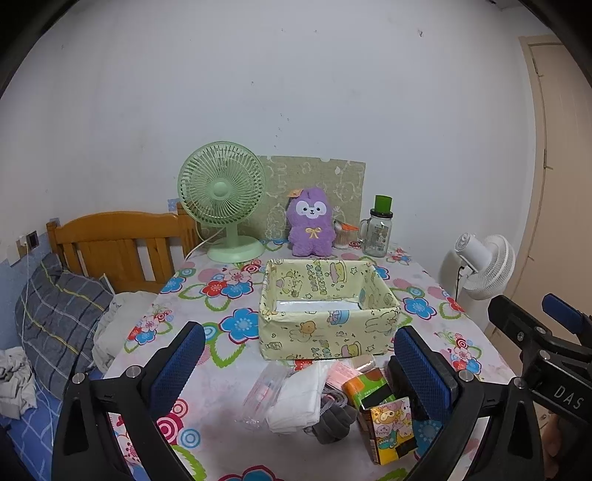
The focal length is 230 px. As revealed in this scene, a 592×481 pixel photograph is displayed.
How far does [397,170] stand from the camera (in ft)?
2.334

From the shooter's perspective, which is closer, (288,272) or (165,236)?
(288,272)

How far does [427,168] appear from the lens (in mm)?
709

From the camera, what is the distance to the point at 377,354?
0.328 meters

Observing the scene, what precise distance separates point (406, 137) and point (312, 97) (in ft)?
1.153

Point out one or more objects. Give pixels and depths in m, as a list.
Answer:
- folded white cloth (296, 399): 0.214 m
- square fabric box (327, 318): 0.281 m
- table (236, 370): 0.299 m
- fuzzy purple plush toy (310, 227): 0.651 m
- round green fan (222, 207): 0.512 m

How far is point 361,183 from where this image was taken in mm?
728

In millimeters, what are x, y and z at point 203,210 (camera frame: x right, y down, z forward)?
(-230, -116, 510)

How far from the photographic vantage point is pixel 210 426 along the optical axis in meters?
0.208

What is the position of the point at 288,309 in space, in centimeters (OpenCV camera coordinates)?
(-1.8, 9.3, 41.6)

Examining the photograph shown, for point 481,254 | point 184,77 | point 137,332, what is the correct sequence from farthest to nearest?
point 481,254 → point 184,77 → point 137,332

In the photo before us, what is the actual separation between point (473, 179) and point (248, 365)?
3.462ft

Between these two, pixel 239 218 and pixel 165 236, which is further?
pixel 165 236

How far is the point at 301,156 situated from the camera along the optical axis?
2.236ft

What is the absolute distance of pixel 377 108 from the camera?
0.615 meters

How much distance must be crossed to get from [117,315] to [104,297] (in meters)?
0.328

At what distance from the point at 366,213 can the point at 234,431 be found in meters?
0.747

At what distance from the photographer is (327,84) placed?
0.576 metres
